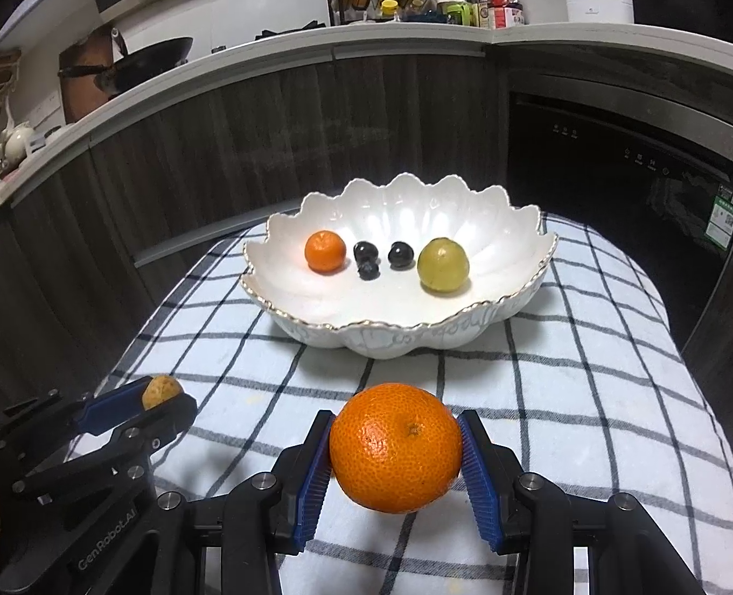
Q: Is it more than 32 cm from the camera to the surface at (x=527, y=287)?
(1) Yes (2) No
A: 2
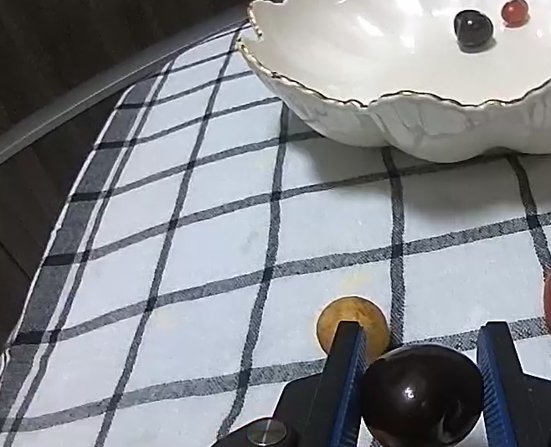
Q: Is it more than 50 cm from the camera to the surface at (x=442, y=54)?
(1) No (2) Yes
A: 1
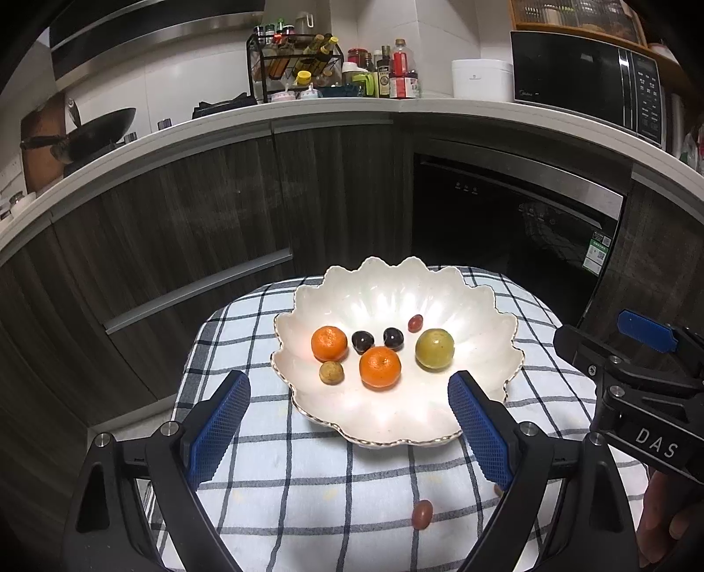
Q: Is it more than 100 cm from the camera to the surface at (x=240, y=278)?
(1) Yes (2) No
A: 2
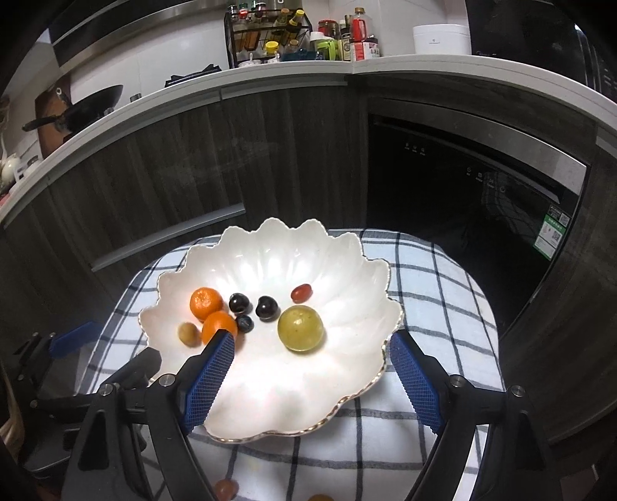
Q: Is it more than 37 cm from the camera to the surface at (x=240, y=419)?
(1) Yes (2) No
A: 2
